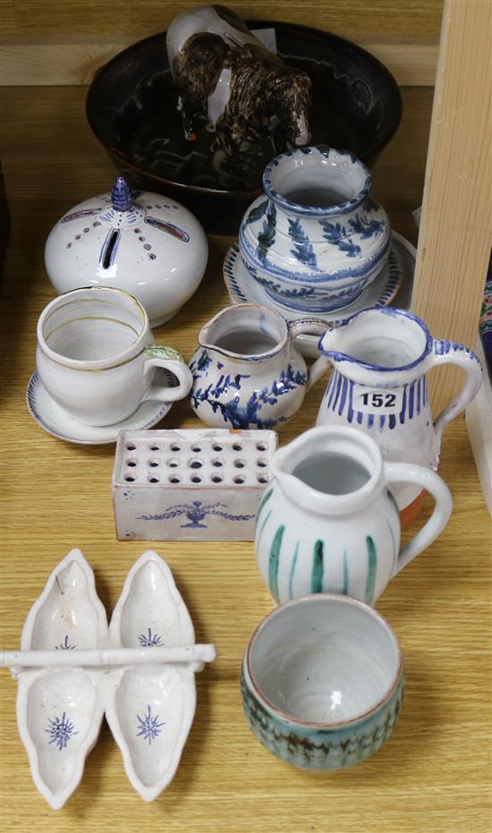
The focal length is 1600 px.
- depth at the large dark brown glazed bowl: 5 feet.
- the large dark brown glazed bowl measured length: 1 foot.
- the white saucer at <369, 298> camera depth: 5 feet.
